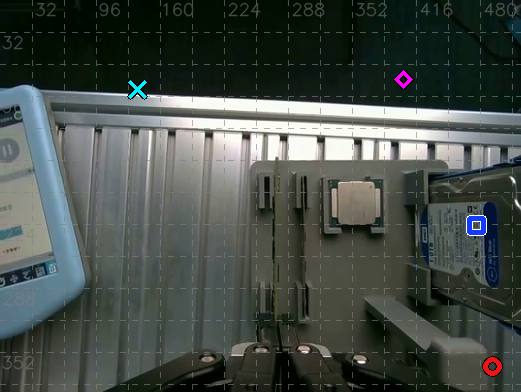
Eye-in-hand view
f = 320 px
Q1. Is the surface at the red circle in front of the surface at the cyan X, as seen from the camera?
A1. Yes.

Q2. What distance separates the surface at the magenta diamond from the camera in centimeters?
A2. ~123.4 centimeters.

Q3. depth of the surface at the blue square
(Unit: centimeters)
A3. ~23.5 centimeters.

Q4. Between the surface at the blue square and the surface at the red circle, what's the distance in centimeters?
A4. ~20.5 centimeters.

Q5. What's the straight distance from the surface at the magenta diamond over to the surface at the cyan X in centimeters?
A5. ~101.9 centimeters.

